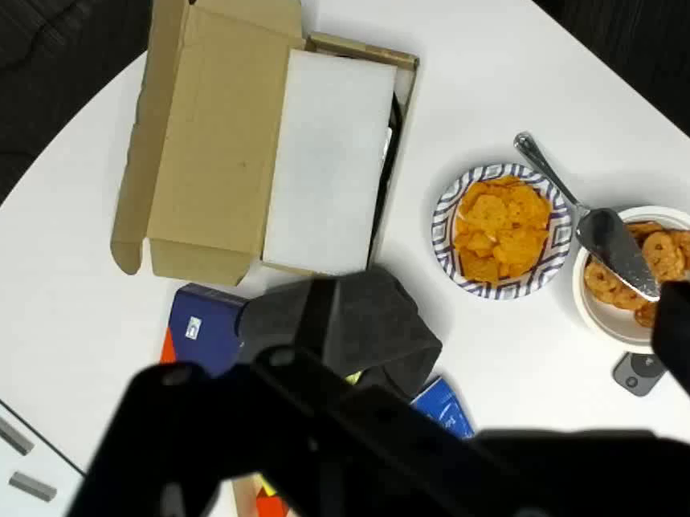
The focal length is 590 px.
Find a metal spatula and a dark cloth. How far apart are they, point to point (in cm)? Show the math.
Metal spatula: at (610, 243), depth: about 59.2 cm
Dark cloth: at (346, 328), depth: about 64.0 cm
Difference in the image plane: about 28.4 cm
Depth difference = 64.0 - 59.2 = 4.8 cm
Distance = sqrt(difference in the image plane^2 + depth difference^2) = sqrt(28.4^2 + 4.8^2) = 28.8 cm
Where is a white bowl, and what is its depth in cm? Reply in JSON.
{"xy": [585, 295], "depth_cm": 63.2}
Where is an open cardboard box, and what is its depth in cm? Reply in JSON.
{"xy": [222, 136], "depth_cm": 62.3}
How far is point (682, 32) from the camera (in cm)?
136.1
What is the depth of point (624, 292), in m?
0.63
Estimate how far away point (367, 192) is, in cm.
63.7
